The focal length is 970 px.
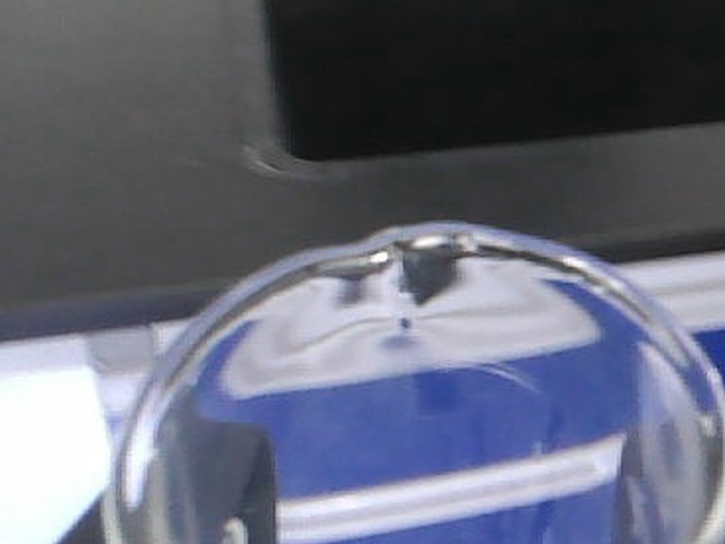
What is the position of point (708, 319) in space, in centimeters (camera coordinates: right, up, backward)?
(24.0, -3.3, -66.5)

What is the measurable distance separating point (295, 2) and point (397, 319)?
938 mm

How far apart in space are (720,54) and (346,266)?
0.998 meters

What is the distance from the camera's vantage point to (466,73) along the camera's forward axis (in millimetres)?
1082

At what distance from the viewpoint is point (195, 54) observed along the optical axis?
2.825 feet

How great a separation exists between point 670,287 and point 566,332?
1.785 feet

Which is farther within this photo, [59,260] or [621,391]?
[59,260]

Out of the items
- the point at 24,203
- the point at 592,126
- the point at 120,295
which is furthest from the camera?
the point at 592,126

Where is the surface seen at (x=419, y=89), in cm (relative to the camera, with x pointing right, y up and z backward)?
(6.3, 20.6, -108.5)

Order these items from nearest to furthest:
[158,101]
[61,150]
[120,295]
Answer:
1. [120,295]
2. [61,150]
3. [158,101]

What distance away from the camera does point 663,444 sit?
110mm

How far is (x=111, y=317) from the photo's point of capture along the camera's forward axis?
565 millimetres

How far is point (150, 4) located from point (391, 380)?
2.995 ft

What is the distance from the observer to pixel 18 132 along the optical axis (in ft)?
2.424

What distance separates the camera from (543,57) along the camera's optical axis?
3.557 feet

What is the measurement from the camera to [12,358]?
0.587 metres

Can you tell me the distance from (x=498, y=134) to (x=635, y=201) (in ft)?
1.665

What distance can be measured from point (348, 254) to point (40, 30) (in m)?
0.868

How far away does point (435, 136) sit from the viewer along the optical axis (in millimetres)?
1118

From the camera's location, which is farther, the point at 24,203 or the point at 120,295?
the point at 24,203

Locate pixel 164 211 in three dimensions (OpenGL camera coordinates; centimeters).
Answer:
(-12.6, 4.0, -63.9)

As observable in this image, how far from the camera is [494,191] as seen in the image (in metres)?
0.646

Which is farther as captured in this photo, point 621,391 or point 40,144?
point 40,144
